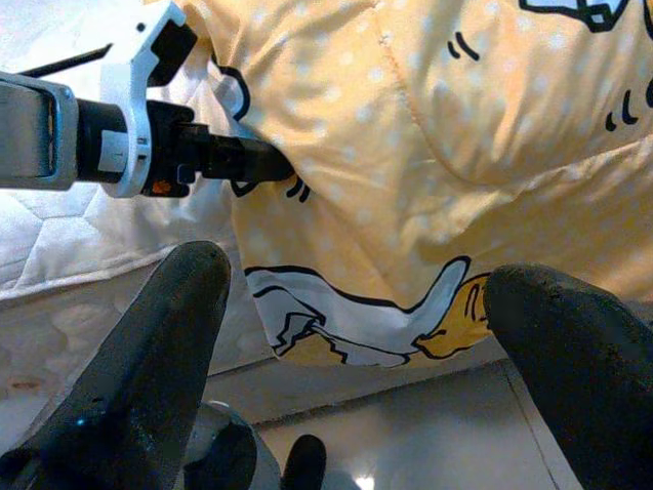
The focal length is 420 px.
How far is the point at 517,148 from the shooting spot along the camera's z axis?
0.933ft

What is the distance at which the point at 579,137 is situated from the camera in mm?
287

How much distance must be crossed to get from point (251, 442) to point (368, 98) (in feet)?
1.190

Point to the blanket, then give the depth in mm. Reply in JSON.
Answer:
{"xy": [409, 132], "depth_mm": 269}

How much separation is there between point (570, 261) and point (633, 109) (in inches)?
6.08

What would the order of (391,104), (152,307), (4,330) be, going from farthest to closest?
1. (4,330)
2. (391,104)
3. (152,307)

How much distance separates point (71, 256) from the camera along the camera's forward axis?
0.359 meters

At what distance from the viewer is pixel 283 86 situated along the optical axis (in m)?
0.282

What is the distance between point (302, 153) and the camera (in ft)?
0.940

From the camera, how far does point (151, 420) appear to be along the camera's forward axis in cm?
6.2

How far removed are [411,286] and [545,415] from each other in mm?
246

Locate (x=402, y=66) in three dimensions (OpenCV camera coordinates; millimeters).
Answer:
(48, -114, 262)

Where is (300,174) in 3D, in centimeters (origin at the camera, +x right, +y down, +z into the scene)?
(-1.8, -5.0, 29.6)

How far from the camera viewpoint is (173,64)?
0.247m

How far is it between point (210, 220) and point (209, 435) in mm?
212

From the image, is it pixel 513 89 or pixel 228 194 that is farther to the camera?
pixel 228 194

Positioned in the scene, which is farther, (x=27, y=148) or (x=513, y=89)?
(x=513, y=89)

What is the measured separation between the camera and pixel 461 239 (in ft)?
1.051
